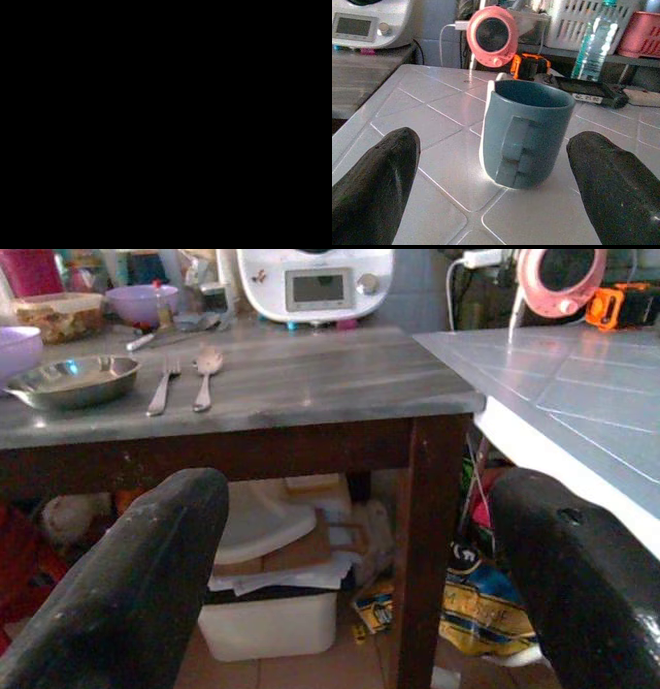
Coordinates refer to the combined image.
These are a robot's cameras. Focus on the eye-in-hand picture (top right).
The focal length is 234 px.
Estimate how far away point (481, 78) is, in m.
0.58
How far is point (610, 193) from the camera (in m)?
0.07
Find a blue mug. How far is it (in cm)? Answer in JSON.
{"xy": [525, 133], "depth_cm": 19.2}
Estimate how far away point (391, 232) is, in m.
0.07
